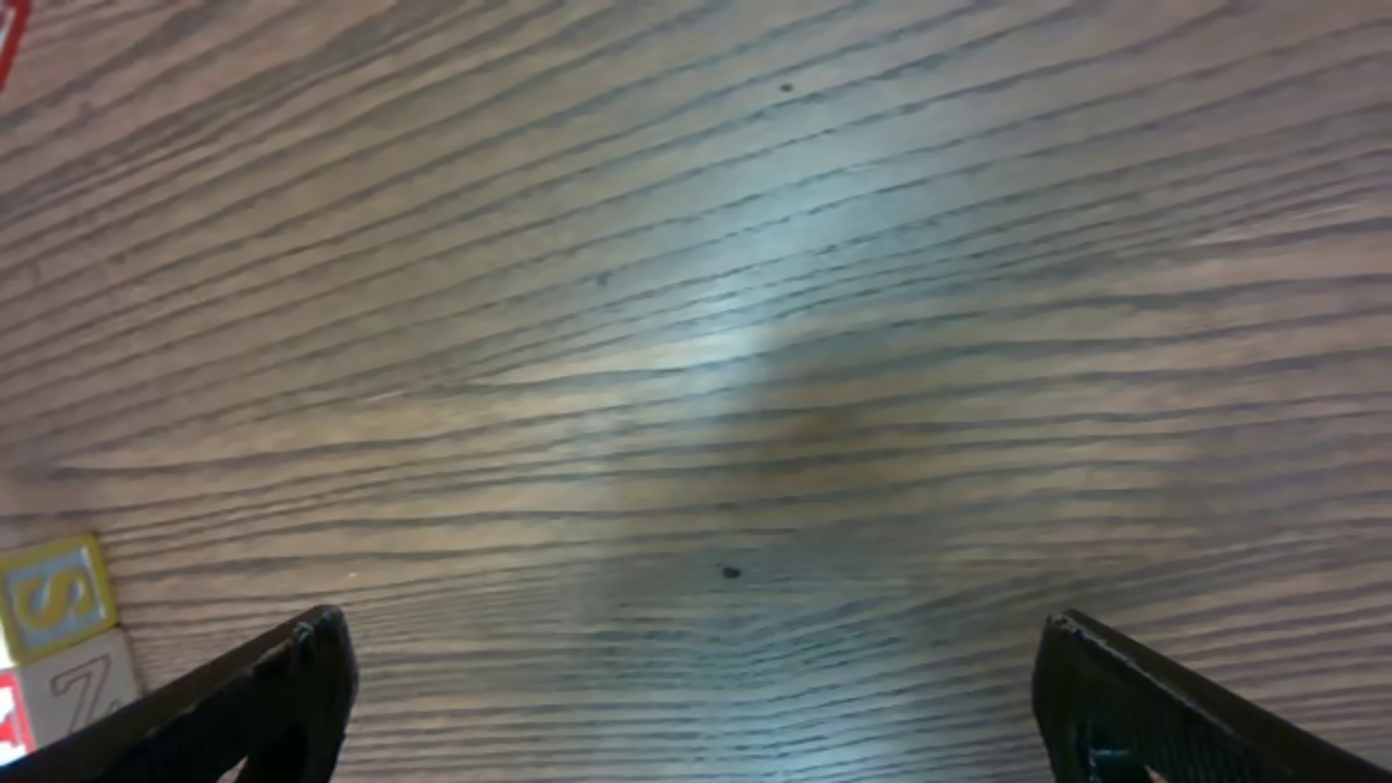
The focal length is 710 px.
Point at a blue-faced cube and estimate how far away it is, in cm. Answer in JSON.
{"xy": [55, 586], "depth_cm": 19.8}
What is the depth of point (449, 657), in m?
0.196
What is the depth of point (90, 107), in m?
0.205
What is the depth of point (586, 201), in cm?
18.2
